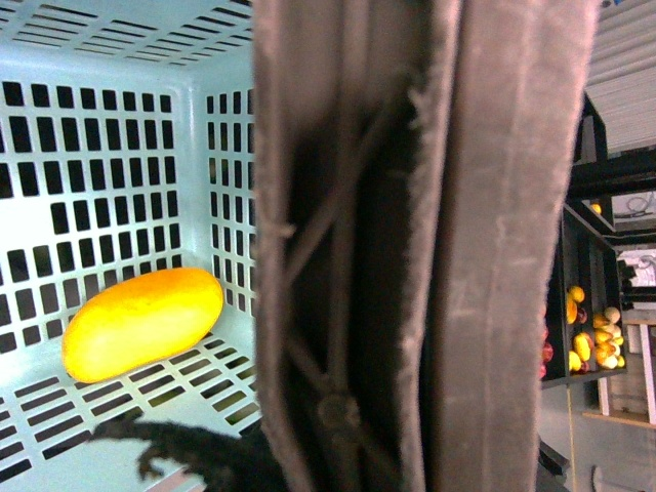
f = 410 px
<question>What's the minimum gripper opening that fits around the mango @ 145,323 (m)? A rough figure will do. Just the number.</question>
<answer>0.06</answer>
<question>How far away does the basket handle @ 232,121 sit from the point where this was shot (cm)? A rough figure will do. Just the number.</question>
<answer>29</answer>
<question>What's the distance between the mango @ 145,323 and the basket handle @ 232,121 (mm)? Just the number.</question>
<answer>155</answer>
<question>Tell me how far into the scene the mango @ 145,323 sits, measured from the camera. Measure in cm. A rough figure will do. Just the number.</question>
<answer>28</answer>
